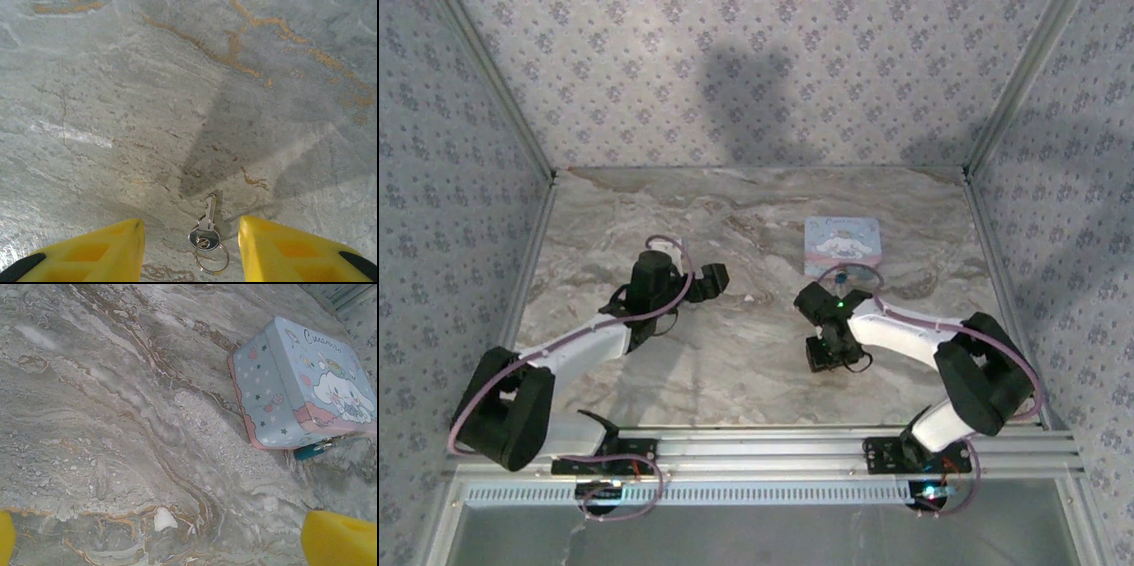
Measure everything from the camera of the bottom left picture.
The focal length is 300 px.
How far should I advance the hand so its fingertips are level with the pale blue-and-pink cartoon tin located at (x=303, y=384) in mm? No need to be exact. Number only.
203

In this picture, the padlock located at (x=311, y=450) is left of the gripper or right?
right

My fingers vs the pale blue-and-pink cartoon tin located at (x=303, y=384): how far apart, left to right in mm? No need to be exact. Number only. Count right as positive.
142

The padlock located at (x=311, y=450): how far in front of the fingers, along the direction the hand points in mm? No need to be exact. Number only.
226

